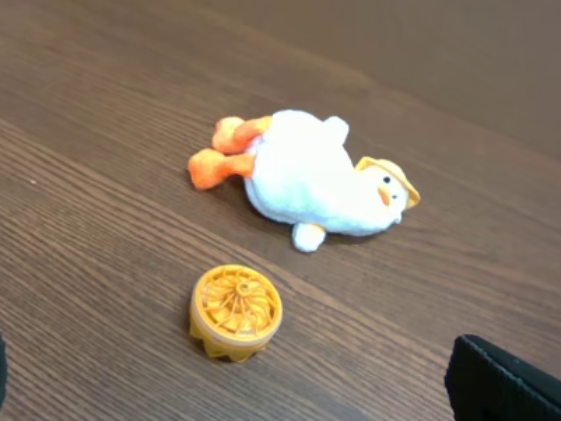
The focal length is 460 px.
1. Along the direction of approach, how far does the duck plush lie ahead of the tips? Tell me briefly.
The duck plush: 205mm.
2. Where's the duck plush relative to the claw, left or right? Tell me briefly.
Hmm, right.
